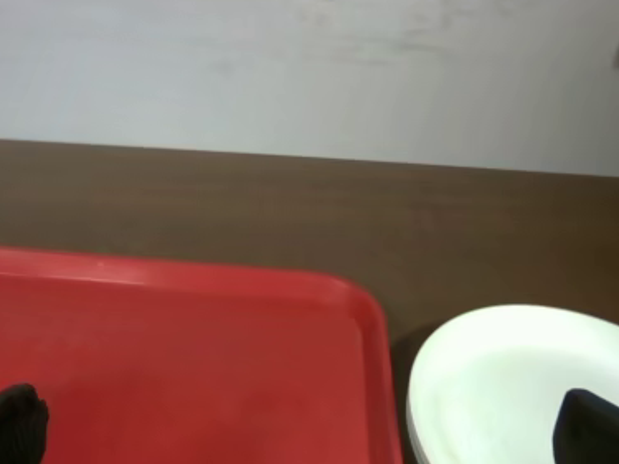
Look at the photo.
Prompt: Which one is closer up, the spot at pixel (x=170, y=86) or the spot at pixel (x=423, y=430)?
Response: the spot at pixel (x=423, y=430)

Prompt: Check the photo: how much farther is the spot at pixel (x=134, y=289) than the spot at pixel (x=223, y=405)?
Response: around 84 mm

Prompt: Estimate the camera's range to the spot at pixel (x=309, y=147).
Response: around 630 mm

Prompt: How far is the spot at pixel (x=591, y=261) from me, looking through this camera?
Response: around 477 mm

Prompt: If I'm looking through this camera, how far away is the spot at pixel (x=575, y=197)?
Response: around 591 mm

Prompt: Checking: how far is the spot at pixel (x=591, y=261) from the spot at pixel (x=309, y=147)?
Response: around 318 mm

